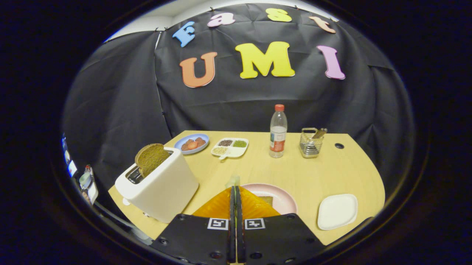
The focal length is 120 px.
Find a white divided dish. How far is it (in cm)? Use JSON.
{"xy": [229, 148], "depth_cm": 55.3}
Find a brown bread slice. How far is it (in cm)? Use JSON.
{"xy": [151, 158], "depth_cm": 21.5}
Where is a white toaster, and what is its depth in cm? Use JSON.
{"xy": [162, 187], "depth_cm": 19.7}
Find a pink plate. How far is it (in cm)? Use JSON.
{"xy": [285, 198], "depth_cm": 24.8}
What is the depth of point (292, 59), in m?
0.56
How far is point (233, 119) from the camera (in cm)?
84.7
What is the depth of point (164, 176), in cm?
21.2
